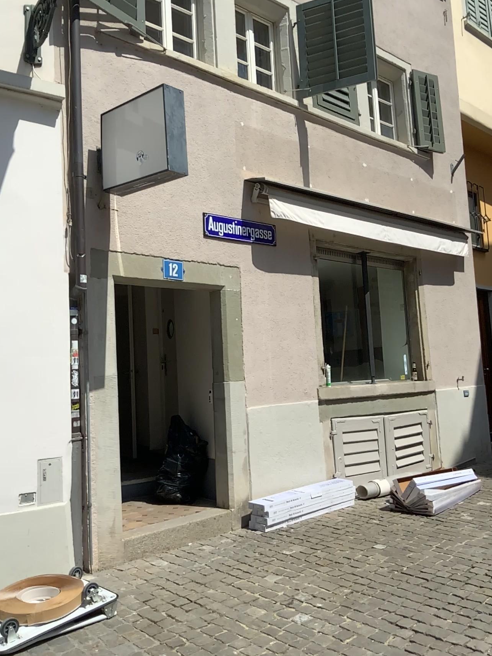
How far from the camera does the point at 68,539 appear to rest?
4184mm

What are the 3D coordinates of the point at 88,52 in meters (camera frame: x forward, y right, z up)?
(4.73, -1.22, 2.14)

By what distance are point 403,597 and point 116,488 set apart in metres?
2.10

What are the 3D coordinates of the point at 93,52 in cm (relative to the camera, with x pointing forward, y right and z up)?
(477, -119, 216)

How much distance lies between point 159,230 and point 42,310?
1239 mm

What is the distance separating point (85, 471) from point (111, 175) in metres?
2.07

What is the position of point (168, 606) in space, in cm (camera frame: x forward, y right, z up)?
(365, -45, -163)

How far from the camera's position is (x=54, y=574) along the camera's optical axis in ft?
13.4

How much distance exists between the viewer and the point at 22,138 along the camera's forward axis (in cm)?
422

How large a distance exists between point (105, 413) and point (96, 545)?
911 millimetres

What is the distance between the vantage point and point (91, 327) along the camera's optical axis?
175 inches

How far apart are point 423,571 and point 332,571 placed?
1.93 ft

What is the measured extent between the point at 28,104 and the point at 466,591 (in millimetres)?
4234

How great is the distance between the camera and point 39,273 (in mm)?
4214

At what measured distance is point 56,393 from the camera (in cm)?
422

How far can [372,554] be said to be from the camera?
14.3ft

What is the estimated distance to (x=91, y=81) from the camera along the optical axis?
15.4ft

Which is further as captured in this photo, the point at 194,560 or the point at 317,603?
the point at 194,560

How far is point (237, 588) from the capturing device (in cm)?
386
